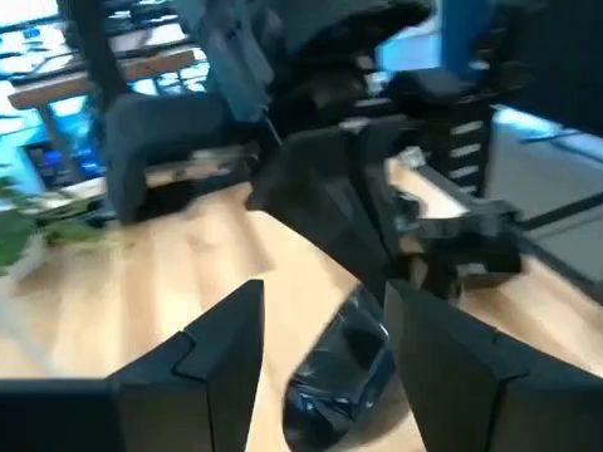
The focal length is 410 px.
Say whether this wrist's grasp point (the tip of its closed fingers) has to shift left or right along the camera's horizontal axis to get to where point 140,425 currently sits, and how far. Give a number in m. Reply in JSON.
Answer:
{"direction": "left", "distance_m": 0.022}

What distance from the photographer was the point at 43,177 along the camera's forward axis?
7.419 feet

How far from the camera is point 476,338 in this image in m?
0.073

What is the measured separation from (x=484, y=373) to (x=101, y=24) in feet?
1.807

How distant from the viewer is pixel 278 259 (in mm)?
458

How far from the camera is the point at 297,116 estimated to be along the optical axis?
6.97 inches

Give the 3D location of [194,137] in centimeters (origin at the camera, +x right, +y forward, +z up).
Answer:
(-3.9, 14.8, 3.2)

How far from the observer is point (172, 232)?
0.539m

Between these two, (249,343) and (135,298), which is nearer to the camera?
(249,343)

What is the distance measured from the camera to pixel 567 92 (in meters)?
2.044

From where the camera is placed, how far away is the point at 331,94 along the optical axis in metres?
0.183

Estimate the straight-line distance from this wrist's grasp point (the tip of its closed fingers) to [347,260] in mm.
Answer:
75

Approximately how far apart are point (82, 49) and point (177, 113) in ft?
1.409

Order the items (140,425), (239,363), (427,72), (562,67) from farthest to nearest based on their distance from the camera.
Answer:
(562,67) → (427,72) → (239,363) → (140,425)

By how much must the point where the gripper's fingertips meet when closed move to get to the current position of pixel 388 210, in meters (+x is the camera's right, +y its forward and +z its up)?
(0.032, 0.075, 0.027)

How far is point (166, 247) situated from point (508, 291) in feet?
1.264

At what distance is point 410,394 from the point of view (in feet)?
0.298

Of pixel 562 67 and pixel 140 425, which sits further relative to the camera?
pixel 562 67

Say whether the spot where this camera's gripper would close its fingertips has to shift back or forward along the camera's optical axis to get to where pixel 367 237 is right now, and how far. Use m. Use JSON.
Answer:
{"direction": "forward", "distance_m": 0.067}

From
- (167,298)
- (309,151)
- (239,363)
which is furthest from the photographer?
(167,298)

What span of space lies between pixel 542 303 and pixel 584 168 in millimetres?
1909

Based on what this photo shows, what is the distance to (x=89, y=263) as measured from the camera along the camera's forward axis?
20.16 inches

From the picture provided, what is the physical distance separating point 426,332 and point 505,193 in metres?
1.968

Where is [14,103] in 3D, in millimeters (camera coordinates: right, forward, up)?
(-1116, 1540, 476)

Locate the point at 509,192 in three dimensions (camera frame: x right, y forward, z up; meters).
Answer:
(0.924, 1.829, 0.148)

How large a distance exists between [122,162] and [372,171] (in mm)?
106

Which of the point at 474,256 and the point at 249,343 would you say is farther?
the point at 474,256
